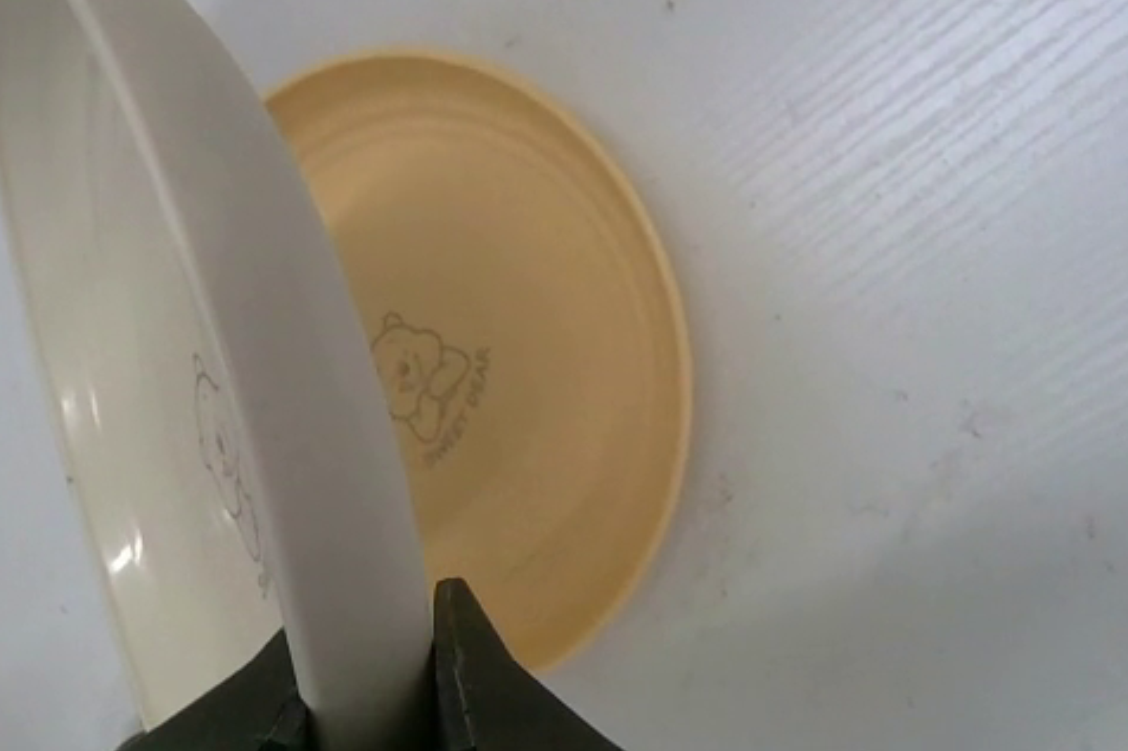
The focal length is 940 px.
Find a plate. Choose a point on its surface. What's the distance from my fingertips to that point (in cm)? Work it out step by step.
Where the fingertips would meet: at (395, 599), depth ≈ 14.9 cm
Plate: at (501, 247), depth ≈ 27.4 cm
Ahead = object depth − fingertip depth = 27.4 − 14.9 = 12.5 cm
Right of the fingertips ≈ 2.6 cm
Down from the fingertips ≈ -8.7 cm
Straight-line distance = √(ahead² + right² + down²) = √(12.5² + 2.6² + (-8.7)²) = 15.4 cm
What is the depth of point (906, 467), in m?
0.238
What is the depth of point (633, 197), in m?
0.251
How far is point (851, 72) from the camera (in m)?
0.229
